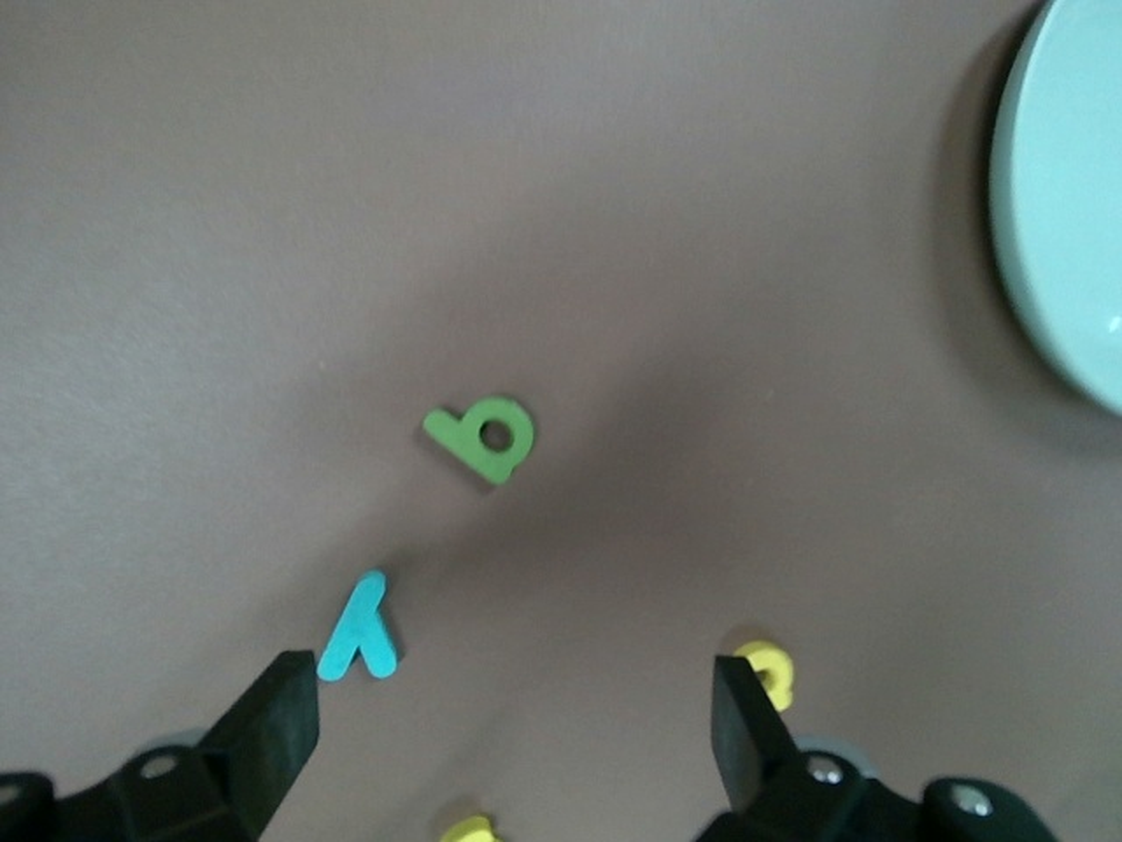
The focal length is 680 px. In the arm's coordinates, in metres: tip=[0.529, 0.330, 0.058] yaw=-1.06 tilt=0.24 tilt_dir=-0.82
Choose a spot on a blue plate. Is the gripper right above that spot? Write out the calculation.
Blue plate: pixel (1058, 139)
Spot straight below the gripper: (485, 590)
Error right in the image ≈ 0.225 m
Error up in the image ≈ 0.163 m
Image right, in the arm's axes = (cos(yaw), sin(yaw)) = (cos(-1.06), sin(-1.06)) = (0.489, -0.872)
Image up, in the arm's axes = (-sin(yaw), cos(yaw)) = (0.872, 0.489)
Move = error right × image right + error up × image up = 0.225 × (0.489, -0.872) + 0.163 × (0.872, 0.489) = (0.252, -0.116) m
Goal = tip + move = (0.529, 0.330) + (0.252, -0.116) = (0.781, 0.214) m
Distance to move = √(0.252² + (-0.116)²) = 0.277 m
Lined up (within 0.02 m)? 0.277 ≥ 0.02, so no
